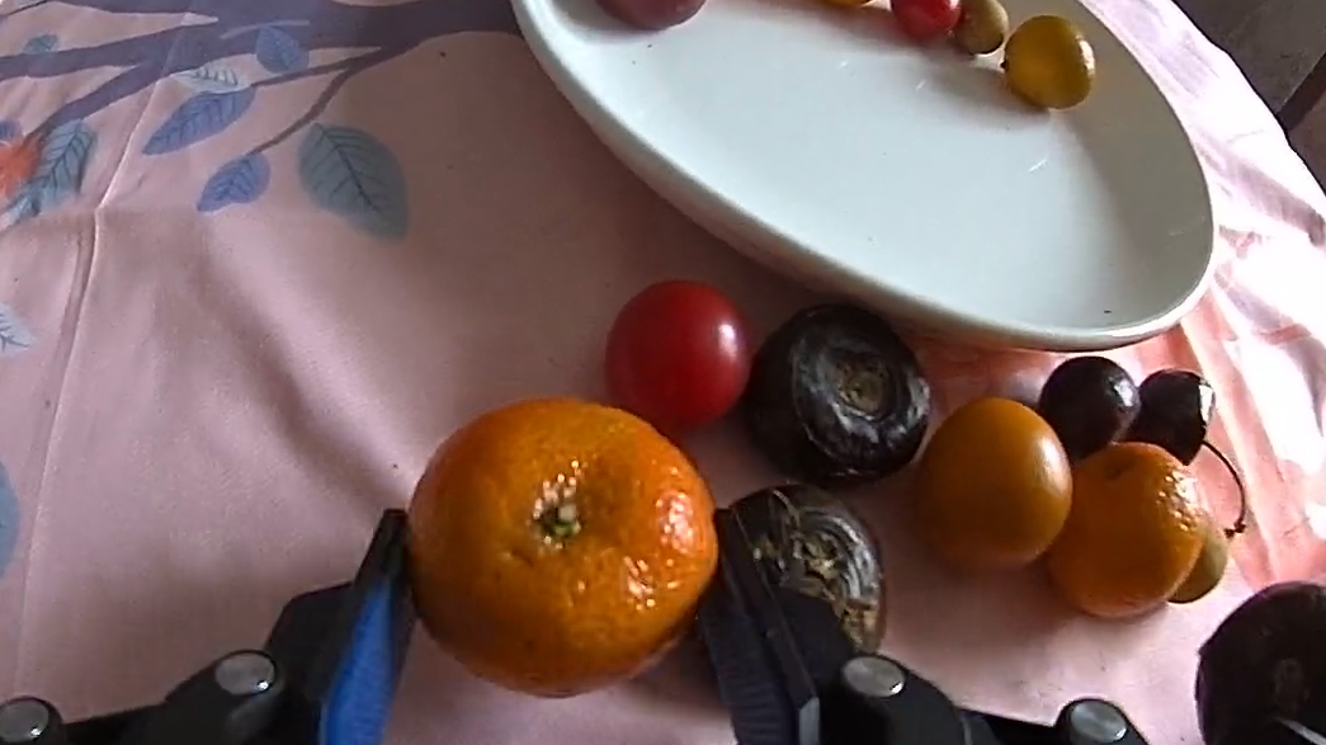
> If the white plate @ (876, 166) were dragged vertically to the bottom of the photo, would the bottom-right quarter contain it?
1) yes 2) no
1
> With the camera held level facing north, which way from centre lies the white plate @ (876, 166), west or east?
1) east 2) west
1
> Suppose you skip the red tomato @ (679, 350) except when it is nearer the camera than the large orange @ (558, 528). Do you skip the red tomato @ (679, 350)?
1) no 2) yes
2
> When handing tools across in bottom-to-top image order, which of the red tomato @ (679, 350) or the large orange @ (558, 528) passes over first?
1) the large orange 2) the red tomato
1
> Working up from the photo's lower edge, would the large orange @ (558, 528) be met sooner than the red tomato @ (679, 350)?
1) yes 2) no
1
